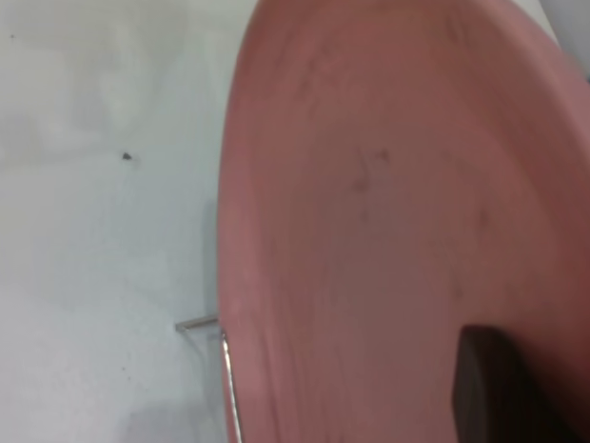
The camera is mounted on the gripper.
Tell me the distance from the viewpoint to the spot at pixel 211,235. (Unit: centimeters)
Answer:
33.0 centimeters
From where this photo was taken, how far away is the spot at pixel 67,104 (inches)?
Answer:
13.0 inches
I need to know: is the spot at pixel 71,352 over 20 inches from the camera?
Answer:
no
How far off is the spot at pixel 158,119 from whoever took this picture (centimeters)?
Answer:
34.3 centimeters
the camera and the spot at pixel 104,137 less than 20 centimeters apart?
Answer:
no
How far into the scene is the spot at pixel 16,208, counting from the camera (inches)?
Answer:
12.0 inches
